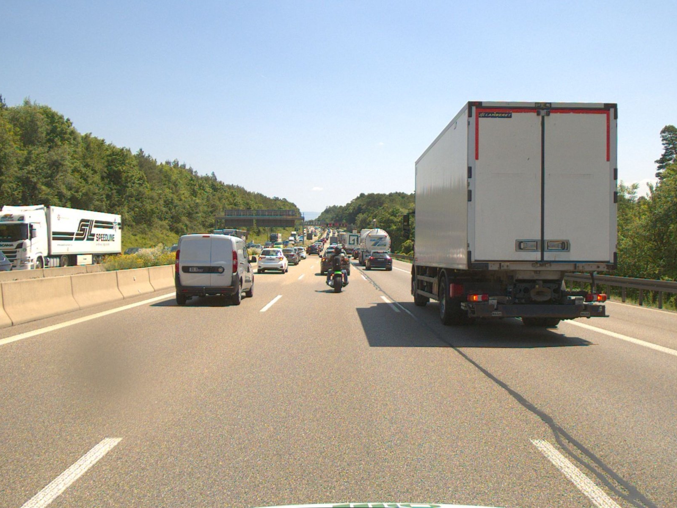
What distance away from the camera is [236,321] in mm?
14710

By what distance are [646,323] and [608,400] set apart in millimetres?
8923

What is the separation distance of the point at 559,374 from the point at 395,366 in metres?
2.11

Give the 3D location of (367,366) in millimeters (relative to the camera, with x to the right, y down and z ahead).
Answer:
(380, 1424, 9050)

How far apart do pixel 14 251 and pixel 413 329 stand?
1353 inches

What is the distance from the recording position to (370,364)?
926 cm

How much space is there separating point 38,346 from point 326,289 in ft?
52.7

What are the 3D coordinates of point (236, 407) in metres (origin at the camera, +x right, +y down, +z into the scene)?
(-0.99, 1.42, 6.68)

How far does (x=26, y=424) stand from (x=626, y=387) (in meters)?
6.18

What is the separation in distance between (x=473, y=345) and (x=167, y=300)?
11795mm

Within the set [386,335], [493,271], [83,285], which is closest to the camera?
[386,335]

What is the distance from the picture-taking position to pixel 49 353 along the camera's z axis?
9979mm

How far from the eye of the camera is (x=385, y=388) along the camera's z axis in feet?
24.9

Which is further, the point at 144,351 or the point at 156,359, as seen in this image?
the point at 144,351

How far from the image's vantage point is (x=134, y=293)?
2133cm

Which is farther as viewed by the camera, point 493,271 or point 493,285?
point 493,271

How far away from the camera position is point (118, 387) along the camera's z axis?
7.62 metres

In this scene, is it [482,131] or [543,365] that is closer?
[543,365]

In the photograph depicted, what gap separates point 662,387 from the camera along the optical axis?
7786mm

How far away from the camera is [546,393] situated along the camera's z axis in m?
7.44

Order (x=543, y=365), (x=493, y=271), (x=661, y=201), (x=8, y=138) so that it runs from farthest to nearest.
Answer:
(x=8, y=138)
(x=661, y=201)
(x=493, y=271)
(x=543, y=365)

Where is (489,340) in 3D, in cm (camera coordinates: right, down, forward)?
(265, 144, 1194)

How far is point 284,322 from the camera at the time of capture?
14391 mm
